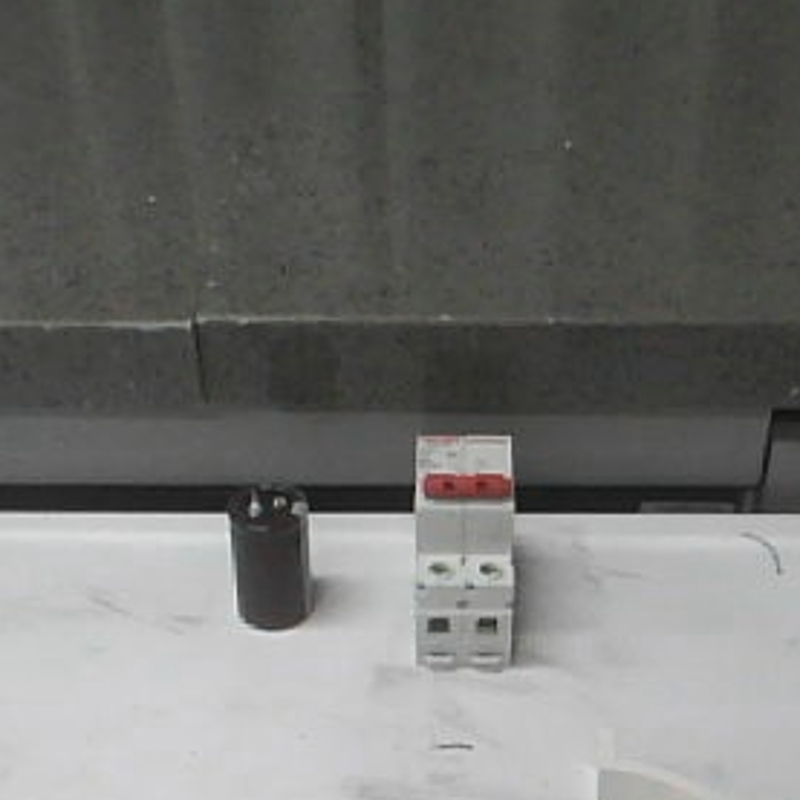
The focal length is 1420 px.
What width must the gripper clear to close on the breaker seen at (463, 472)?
3.4 cm
